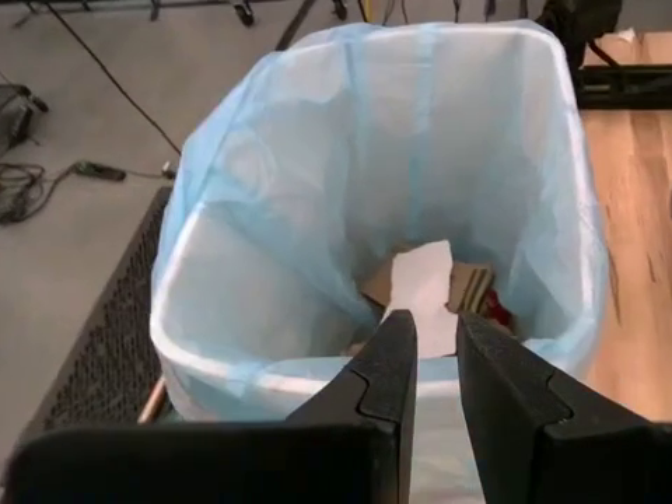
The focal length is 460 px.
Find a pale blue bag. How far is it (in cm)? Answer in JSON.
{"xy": [370, 140], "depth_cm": 30.7}
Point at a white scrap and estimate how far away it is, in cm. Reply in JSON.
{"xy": [426, 287], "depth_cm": 35.7}
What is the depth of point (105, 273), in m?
1.704
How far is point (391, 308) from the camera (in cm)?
36.2
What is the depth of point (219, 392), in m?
0.167
